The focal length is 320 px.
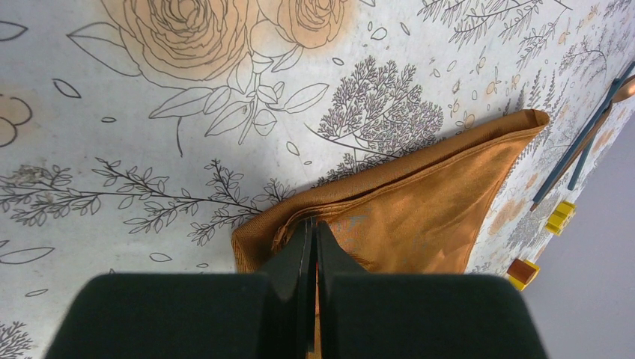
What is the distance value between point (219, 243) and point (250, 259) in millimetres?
14

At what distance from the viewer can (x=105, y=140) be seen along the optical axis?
3.41 inches

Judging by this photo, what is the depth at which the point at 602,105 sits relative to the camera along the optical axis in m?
0.379

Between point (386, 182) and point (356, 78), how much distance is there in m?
0.060

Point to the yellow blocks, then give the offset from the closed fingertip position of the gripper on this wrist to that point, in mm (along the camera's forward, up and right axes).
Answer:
(560, 217), offset (359, -36, 388)

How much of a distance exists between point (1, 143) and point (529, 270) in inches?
23.62

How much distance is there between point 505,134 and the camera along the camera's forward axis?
0.716 ft

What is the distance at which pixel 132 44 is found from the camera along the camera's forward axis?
3.17 inches

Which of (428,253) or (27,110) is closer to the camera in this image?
(27,110)

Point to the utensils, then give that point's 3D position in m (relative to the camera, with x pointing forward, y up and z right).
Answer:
(585,143), at (0.398, 0.050, 0.333)

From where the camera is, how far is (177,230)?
113 mm

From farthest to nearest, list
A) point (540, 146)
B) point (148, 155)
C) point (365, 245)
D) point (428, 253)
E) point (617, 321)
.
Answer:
point (617, 321) → point (540, 146) → point (428, 253) → point (365, 245) → point (148, 155)

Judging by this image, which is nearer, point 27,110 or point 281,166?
point 27,110

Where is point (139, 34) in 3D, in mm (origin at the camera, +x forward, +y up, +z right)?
(80, 37, -45)

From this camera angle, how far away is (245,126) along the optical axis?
0.110m

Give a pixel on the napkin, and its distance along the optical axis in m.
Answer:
[427, 203], 0.210 m

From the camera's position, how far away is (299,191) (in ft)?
0.464

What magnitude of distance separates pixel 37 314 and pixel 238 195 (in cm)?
7.0

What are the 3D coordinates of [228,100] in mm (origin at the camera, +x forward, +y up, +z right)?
(103, 26, -29)

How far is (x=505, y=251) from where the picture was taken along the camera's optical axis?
1.429 ft
